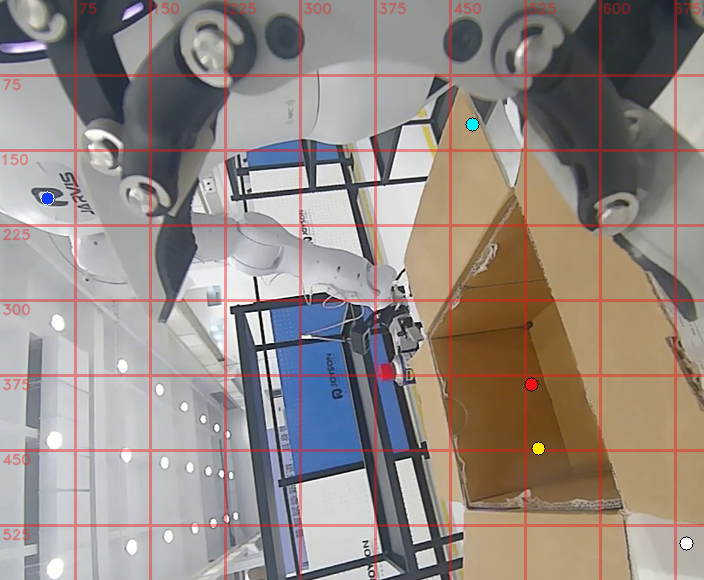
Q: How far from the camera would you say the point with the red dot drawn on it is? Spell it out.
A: Fifty-five centimetres
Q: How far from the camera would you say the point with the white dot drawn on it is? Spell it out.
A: Thirty-four centimetres
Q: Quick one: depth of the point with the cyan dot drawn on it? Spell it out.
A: Thirty-five centimetres
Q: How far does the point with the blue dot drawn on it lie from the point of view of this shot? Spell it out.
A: Forty-seven centimetres
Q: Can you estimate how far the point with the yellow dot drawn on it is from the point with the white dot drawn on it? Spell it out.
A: Nineteen centimetres
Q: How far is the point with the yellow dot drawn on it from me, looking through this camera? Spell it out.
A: Fifty-one centimetres
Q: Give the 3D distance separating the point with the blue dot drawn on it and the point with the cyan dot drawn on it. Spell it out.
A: Forty-five centimetres
